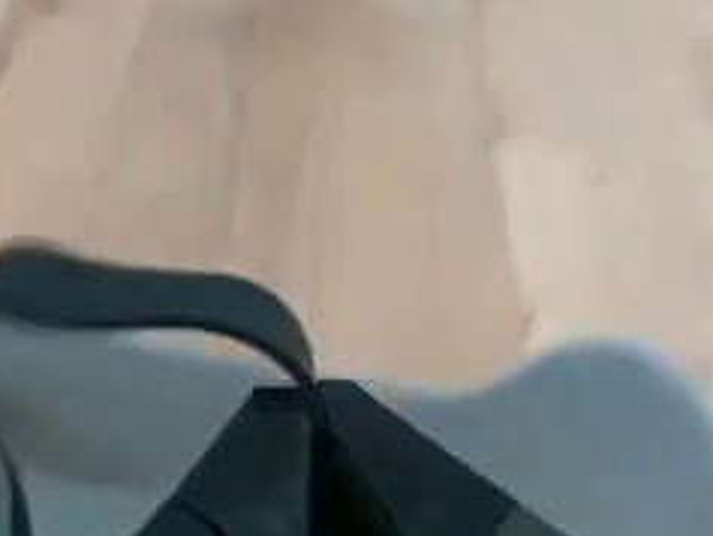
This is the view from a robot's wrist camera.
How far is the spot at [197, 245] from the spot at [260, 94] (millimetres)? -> Roughly 89mm.
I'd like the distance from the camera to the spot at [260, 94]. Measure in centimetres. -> Roughly 37.2cm.
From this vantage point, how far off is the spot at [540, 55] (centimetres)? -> Roughly 42.7cm.
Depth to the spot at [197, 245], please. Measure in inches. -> Roughly 12.1in.
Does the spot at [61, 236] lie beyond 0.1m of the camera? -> Yep.
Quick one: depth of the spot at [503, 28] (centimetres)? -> Roughly 43.9cm.
